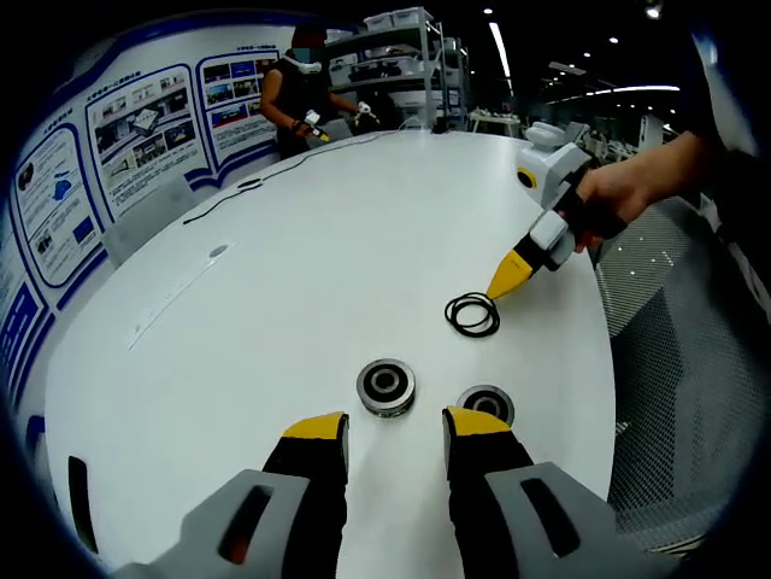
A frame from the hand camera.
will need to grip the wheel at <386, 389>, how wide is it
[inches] 1.6 in
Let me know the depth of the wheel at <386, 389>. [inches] 6.6 in
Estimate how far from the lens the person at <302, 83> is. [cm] 97.7 cm
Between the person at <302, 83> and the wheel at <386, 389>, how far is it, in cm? 154.3 cm
